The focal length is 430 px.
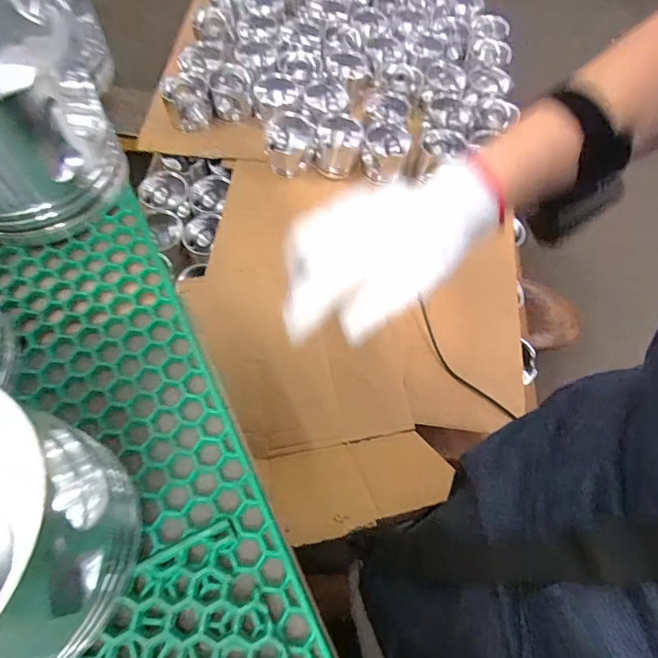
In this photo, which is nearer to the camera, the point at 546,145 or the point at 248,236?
the point at 546,145

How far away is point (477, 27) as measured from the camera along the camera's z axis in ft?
3.27

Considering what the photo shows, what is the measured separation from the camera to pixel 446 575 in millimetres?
314

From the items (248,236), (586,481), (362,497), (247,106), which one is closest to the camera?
(586,481)

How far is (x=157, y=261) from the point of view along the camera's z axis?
223mm

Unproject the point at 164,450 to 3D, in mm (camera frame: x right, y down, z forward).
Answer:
(-70, 52, 185)

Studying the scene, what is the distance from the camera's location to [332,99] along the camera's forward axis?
0.85 metres

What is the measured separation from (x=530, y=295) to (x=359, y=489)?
0.59 metres

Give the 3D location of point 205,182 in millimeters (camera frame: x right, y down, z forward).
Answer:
(-236, -279, 827)

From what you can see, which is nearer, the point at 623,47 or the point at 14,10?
the point at 14,10

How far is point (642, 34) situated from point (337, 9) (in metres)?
0.89

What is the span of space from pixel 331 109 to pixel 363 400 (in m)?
0.57

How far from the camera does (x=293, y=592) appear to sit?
6.47 inches

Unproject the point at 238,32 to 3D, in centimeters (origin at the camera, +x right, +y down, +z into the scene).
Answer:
(-19.0, -62.3, 90.9)

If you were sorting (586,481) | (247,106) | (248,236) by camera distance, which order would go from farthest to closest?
(247,106) → (248,236) → (586,481)

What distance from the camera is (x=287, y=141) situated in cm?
79.3

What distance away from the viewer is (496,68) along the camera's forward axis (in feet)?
3.05

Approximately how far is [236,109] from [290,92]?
0.366ft

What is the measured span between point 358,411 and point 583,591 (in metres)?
0.43

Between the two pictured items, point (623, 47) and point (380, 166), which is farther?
point (380, 166)

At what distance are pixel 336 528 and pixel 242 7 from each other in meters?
1.04

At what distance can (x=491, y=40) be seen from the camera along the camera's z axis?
98.1 cm

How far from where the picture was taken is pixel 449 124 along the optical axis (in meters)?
0.89
